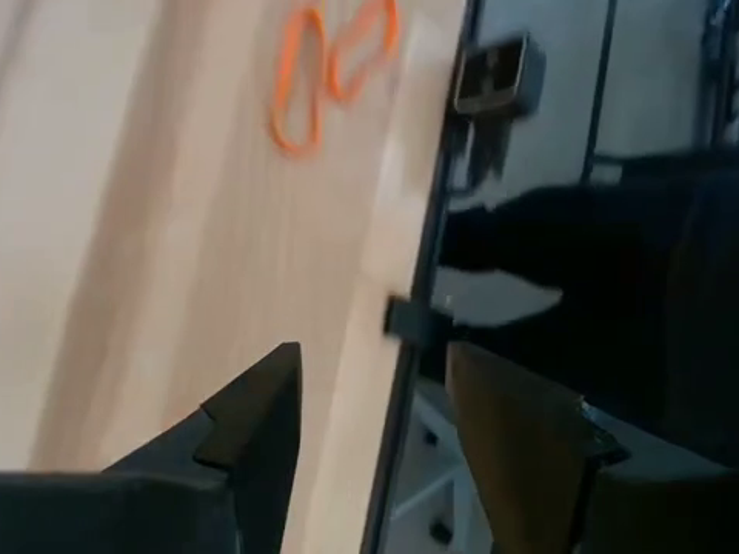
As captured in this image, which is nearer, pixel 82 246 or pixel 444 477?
pixel 82 246

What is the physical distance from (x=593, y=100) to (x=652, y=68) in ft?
2.180

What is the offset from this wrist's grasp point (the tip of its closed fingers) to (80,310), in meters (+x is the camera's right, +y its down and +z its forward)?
(-0.117, -0.007, 0.081)

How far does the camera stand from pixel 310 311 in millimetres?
266

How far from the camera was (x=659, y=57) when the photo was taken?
267.3 centimetres

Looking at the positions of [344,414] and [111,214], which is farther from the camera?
[344,414]

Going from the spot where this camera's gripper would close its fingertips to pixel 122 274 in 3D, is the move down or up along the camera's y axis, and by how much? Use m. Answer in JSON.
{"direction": "up", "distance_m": 0.021}

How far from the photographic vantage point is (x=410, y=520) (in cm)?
150.2

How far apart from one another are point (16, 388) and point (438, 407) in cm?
131.6

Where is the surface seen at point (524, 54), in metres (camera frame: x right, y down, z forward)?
(0.090, -0.130, 0.301)

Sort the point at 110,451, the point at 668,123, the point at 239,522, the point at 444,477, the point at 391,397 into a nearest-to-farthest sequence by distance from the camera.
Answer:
the point at 239,522 < the point at 110,451 < the point at 391,397 < the point at 444,477 < the point at 668,123

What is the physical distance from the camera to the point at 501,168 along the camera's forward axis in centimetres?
31.5

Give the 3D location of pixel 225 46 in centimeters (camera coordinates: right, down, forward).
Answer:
(-6.8, -10.9, 23.0)

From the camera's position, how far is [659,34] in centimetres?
266.8

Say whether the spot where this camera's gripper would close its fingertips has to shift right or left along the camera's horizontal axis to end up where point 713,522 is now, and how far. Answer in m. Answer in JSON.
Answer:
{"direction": "right", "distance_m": 0.028}

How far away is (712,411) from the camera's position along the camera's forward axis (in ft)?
2.312

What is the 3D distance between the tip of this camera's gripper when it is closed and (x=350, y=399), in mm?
183

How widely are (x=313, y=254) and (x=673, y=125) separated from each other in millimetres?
3133

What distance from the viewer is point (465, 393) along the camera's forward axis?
94 millimetres

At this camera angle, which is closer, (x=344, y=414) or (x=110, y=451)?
(x=110, y=451)

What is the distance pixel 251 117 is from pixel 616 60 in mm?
2597

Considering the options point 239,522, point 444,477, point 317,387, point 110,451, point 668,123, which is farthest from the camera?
point 668,123

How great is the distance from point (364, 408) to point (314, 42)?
8.10 inches

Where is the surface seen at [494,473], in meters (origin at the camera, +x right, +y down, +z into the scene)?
(0.020, 0.032, 0.084)

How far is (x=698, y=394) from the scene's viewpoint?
71.1 cm

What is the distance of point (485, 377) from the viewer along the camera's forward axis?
8.7 cm

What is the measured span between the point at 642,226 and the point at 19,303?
81.6cm
